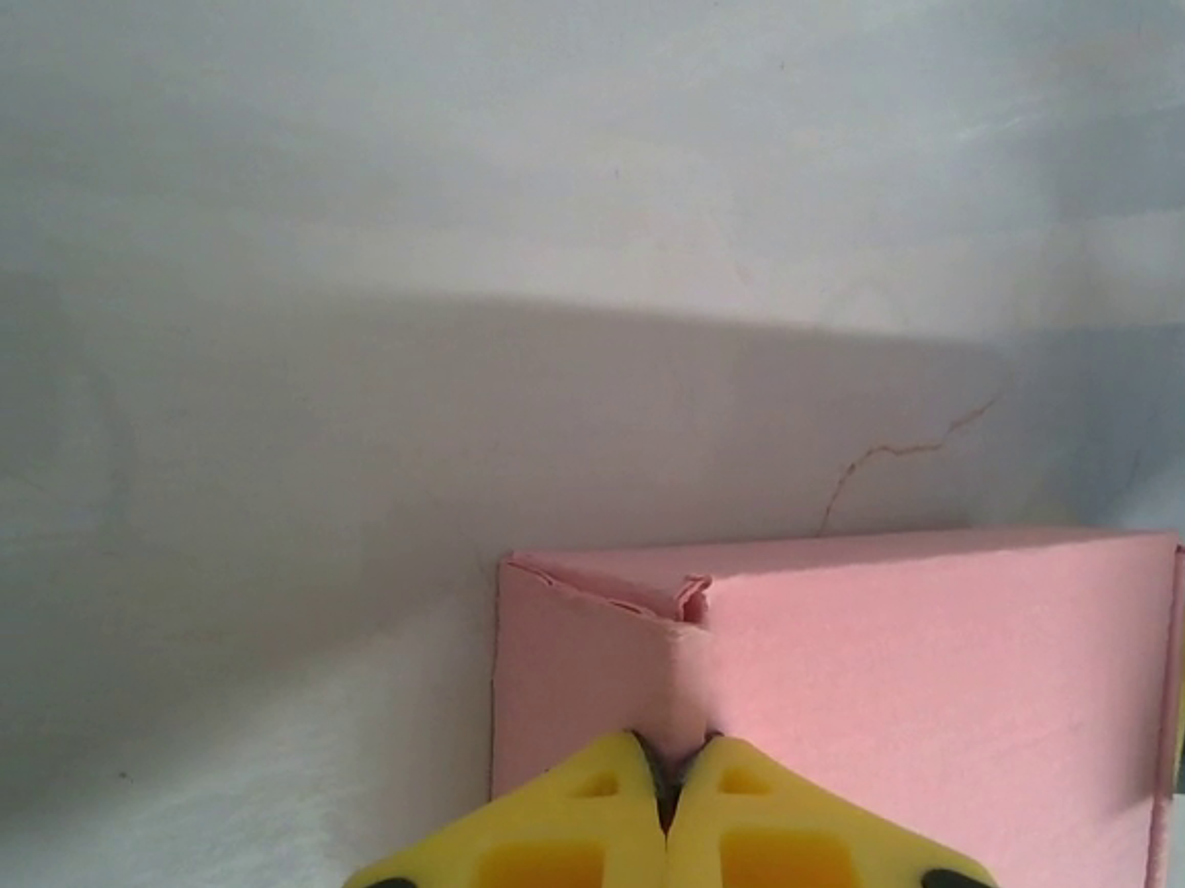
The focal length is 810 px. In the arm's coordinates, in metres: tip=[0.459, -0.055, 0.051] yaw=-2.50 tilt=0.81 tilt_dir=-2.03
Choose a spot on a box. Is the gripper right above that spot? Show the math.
Box: at (919, 698)
Where the gripper would land: (562, 735)
Error right in the image ≈ 0.047 m
Error up in the image ≈ 0.000 m
Image right, in the arm's axes = (cos(yaw), sin(yaw)) = (cos(-2.50), sin(-2.50)) = (-0.801, -0.598)
Image up, in the arm's axes = (-sin(yaw), cos(yaw)) = (0.598, -0.801)
Move = error right * image right + error up * image up = 0.047 * (-0.801, -0.598) + 0.000 * (0.598, -0.801) = (-0.038, -0.028) m
Goal = tip + move = (0.459, -0.055) + (-0.038, -0.028) = (0.421, -0.083) m
Length of the move = sqrt((-0.038)^2 + (-0.028)^2) = 0.047 m
Lined up (within 0.02 m)? 0.047 >= 0.02, so no
